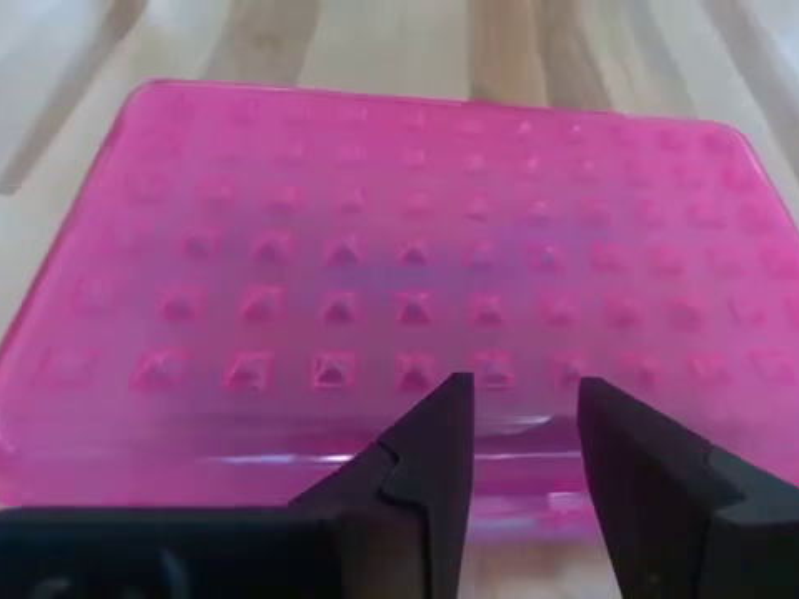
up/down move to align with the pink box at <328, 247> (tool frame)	up by 2.2 cm
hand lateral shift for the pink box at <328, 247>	left by 4.6 cm
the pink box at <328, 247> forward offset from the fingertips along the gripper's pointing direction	3.3 cm
